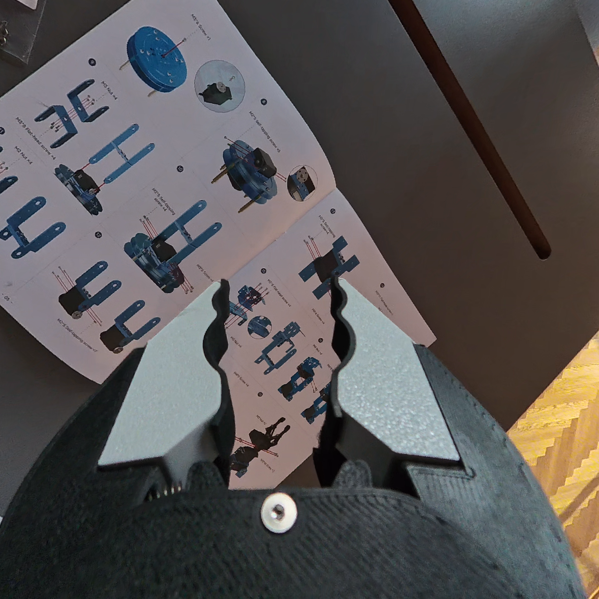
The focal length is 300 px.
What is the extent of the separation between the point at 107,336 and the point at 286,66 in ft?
0.922

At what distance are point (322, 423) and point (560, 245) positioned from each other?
0.366 m

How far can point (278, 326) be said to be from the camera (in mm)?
297

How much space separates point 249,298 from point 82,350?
15.0cm

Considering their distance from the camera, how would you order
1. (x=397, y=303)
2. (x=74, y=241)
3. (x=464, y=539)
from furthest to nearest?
(x=397, y=303) → (x=74, y=241) → (x=464, y=539)

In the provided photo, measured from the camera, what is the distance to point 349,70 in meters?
0.278

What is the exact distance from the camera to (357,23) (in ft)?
0.897

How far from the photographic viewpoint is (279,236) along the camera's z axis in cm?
27.9

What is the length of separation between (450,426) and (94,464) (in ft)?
0.257

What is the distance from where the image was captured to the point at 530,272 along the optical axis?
382mm

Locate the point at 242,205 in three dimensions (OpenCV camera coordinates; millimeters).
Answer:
(-51, -81, 257)

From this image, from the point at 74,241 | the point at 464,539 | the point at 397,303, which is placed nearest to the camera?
the point at 464,539

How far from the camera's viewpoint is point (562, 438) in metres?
2.307

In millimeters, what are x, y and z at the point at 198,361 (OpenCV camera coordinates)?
(-30, 18, 85)

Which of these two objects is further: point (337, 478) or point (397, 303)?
point (397, 303)

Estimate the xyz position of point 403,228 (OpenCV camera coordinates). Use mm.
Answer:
(107, -75, 321)

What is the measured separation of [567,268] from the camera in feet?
1.309

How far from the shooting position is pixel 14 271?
0.222 m

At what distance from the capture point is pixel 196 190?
0.246m

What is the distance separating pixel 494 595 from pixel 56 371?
313 mm

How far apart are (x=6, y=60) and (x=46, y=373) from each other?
0.238 m

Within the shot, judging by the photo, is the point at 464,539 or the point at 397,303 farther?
the point at 397,303
